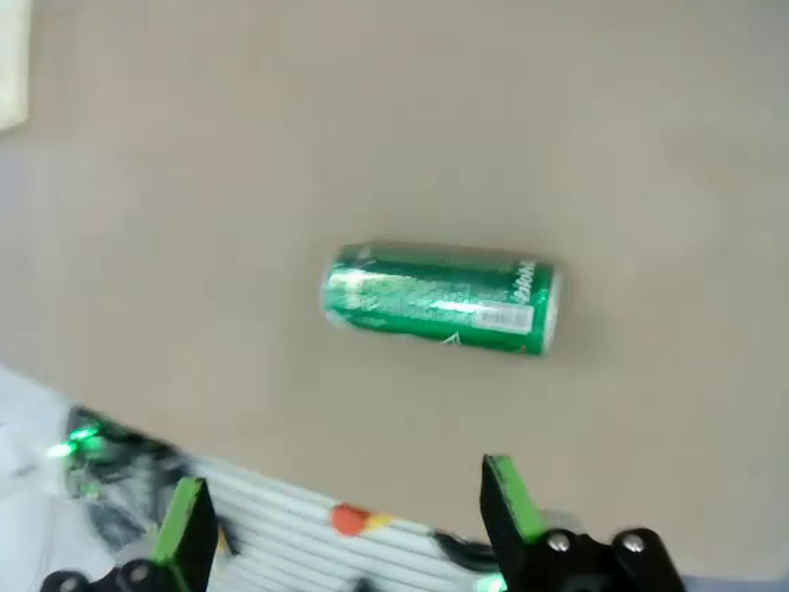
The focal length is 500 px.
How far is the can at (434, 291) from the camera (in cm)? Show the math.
Physical size ≈ 13.5 cm
Endpoints: (325, 276), (557, 309)
Size in the image = √((557 - 325)² + (309 - 276)²) = 234 px
Depth = focal length × physical size / size in the image = 500 × 13.5 / 234 = 28.8 cm
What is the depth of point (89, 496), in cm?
71.9
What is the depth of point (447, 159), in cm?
29.6
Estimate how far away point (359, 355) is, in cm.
35.8
